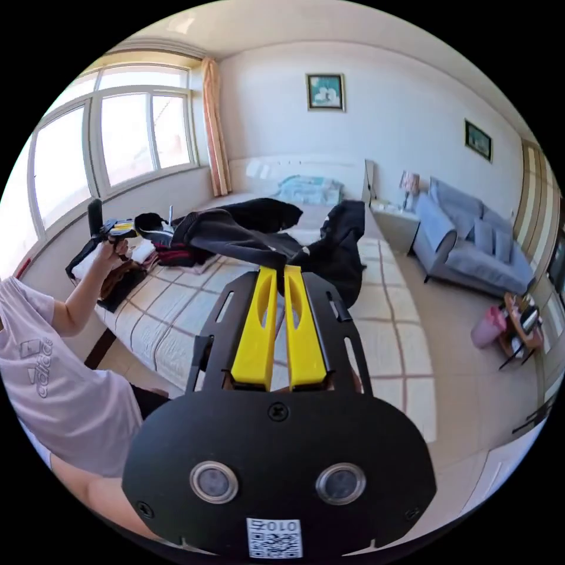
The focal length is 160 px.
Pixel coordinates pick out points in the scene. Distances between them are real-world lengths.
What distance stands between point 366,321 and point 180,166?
2.566m

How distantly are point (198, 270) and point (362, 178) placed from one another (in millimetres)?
2101

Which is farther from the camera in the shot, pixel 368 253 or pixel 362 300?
pixel 368 253

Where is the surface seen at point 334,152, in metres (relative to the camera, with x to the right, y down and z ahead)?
(0.637, -1.610, 1.628)

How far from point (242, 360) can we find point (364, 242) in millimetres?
968

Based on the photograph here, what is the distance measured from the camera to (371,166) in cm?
156.6

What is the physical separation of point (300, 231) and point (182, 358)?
91.6 centimetres

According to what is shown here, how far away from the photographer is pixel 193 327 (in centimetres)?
47.3

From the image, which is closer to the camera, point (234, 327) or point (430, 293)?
point (234, 327)

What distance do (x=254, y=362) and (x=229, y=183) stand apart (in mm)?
2661

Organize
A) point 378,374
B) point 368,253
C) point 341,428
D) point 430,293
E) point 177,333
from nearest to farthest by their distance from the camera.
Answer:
1. point 341,428
2. point 378,374
3. point 177,333
4. point 368,253
5. point 430,293

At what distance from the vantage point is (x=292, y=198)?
169.1cm

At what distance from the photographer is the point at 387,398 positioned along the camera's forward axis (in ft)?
0.884

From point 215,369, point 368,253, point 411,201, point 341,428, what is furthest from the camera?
point 411,201

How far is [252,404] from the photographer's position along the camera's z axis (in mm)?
45

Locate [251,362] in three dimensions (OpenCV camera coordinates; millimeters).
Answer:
(-13, 33, 63)

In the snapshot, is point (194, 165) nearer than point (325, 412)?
No

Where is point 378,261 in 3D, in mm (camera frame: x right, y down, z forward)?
(460, -102, 710)

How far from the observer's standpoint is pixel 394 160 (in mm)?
1415

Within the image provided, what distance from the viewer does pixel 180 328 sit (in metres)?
0.471

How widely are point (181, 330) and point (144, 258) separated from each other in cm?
59.2

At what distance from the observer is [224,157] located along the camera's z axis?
1875 millimetres

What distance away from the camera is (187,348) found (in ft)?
1.368
